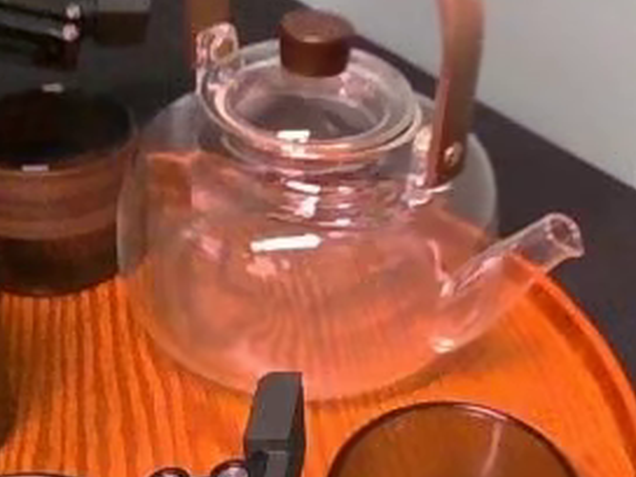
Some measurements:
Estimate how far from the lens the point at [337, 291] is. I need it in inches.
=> The camera is 12.4 in from the point at [337, 291].
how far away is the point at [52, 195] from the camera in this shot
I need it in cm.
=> 35.9 cm or so.
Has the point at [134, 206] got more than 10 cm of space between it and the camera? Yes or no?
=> Yes.
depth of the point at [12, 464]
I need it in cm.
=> 32.1 cm.
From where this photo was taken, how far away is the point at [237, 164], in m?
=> 0.326 m or so.
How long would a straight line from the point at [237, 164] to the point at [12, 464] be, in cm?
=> Just about 11.8 cm.
